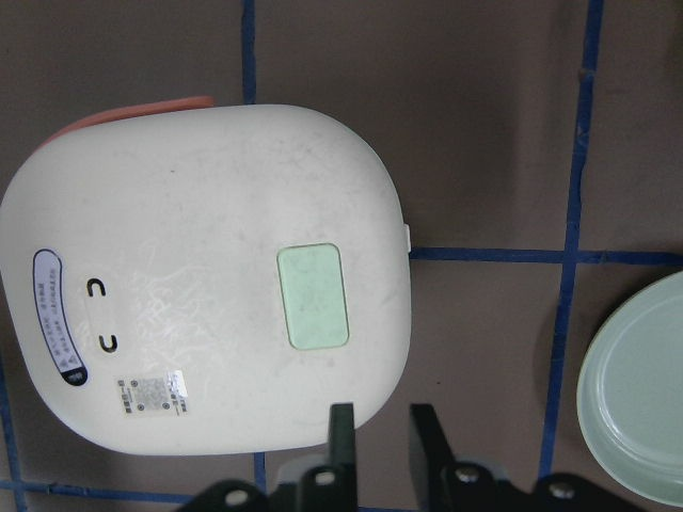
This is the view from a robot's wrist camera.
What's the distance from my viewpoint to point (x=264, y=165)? 19.7 cm
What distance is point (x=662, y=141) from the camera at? 35.0 cm
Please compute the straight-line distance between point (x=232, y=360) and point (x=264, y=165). 8.4 cm
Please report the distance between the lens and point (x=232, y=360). 21.1 cm
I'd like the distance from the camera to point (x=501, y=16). 34.1 cm
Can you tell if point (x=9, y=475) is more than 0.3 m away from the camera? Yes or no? yes
